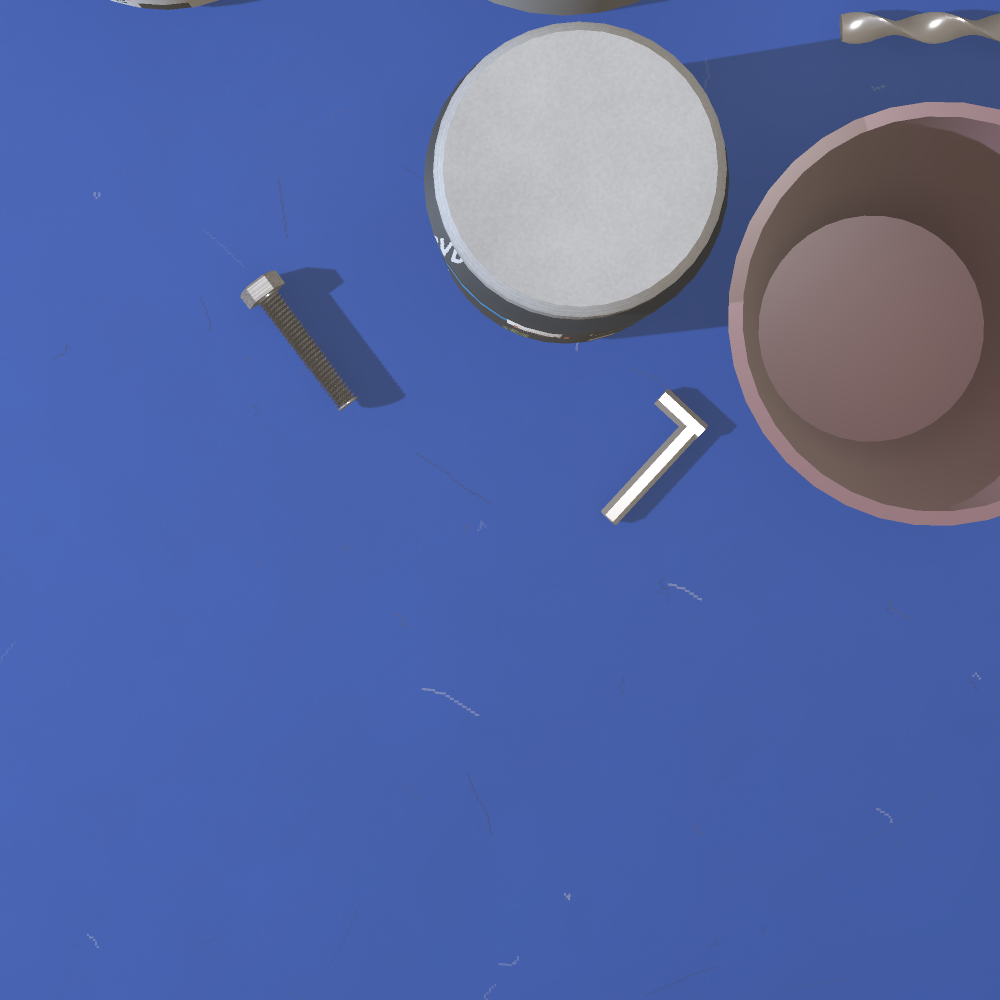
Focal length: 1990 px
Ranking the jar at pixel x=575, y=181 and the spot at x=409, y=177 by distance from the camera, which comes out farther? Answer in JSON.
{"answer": "spot at x=409, y=177"}

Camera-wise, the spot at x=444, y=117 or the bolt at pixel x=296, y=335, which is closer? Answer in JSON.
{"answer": "spot at x=444, y=117"}

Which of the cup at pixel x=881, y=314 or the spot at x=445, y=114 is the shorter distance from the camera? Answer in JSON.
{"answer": "spot at x=445, y=114"}

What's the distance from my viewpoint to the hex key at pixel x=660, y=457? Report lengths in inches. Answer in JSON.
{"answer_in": 19.2}

